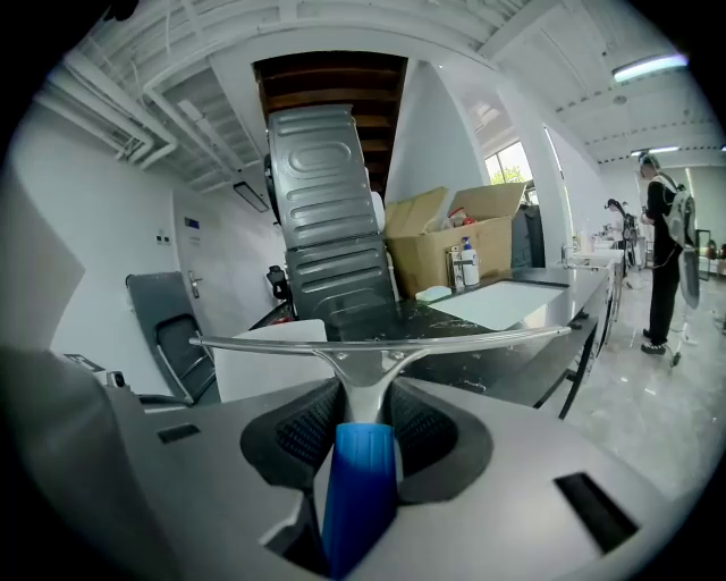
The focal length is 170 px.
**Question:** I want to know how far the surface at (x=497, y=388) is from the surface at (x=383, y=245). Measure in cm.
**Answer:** 84.0 cm

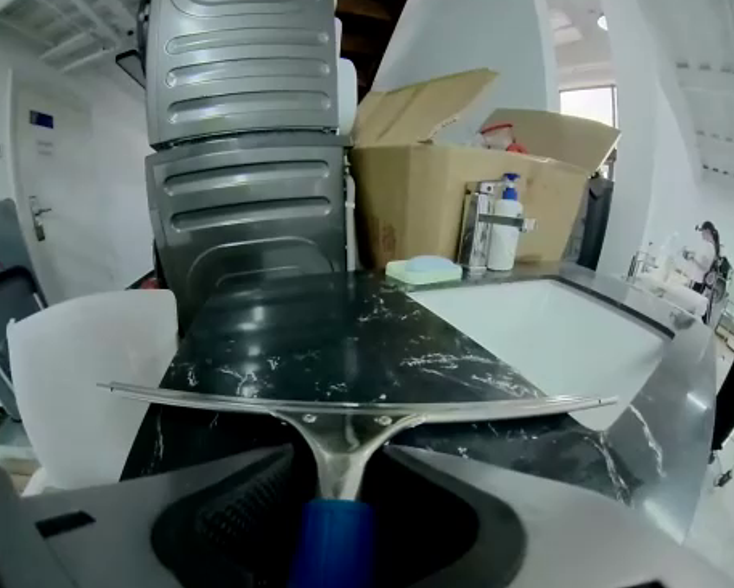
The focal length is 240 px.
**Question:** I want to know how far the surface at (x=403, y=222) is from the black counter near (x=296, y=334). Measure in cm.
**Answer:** 46.2 cm

